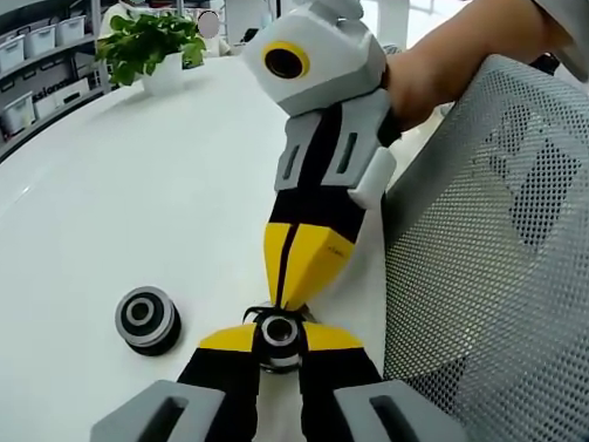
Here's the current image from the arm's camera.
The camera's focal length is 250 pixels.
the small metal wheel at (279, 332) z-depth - 127 millimeters
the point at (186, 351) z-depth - 126 millimeters
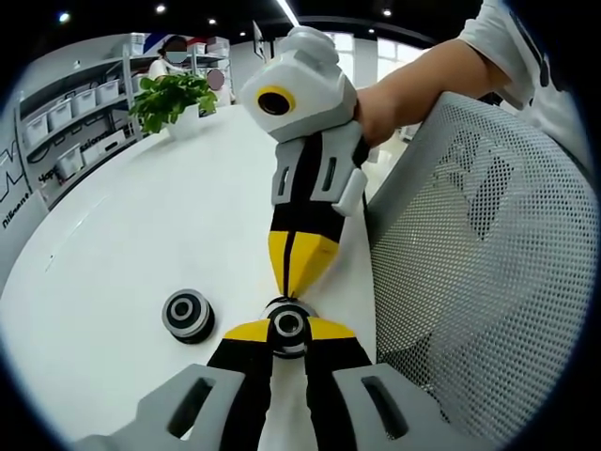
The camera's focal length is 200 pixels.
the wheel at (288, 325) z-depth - 126 millimeters
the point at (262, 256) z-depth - 192 millimeters
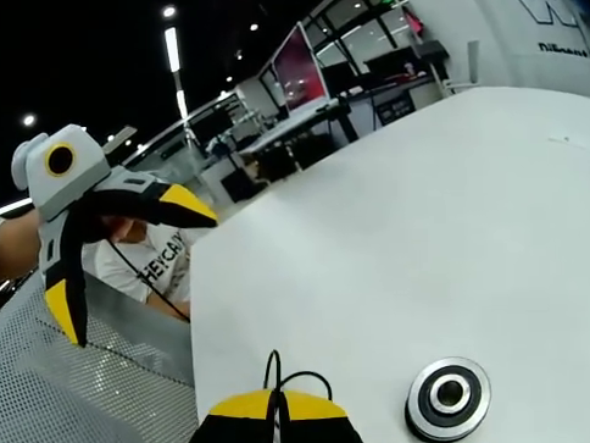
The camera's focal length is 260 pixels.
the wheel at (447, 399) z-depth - 78 millimeters
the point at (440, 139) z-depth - 386 millimeters
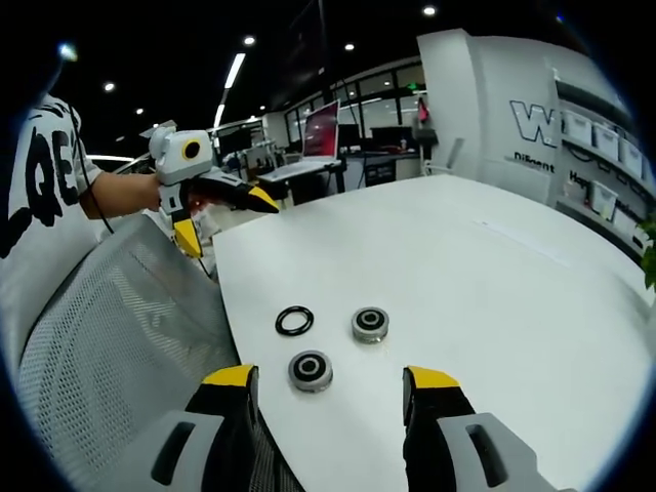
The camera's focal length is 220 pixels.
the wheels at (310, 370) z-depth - 182 millimeters
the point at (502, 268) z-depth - 294 millimeters
